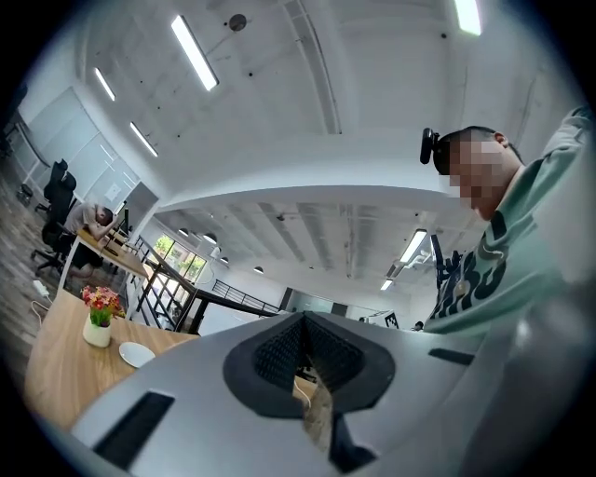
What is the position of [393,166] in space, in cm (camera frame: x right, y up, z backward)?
(82.1, 64.4, -101.8)

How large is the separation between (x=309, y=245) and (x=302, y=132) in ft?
13.421

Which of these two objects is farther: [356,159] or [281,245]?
[281,245]

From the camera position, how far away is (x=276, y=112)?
1.837 metres

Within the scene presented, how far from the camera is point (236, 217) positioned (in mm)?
5257

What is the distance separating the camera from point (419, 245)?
215.5 cm

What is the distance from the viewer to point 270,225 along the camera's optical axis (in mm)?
5275

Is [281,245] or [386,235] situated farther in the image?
[281,245]

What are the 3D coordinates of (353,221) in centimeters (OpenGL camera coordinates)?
(124.4, 42.9, -312.5)

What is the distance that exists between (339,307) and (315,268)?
2.297 meters

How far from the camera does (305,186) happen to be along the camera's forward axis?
1206 mm

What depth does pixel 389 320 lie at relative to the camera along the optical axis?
0.971ft

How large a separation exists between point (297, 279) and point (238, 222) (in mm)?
3928

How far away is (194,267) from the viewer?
7.068 metres

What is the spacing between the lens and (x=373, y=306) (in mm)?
5377

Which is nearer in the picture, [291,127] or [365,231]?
[291,127]

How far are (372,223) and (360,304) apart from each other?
424.1cm
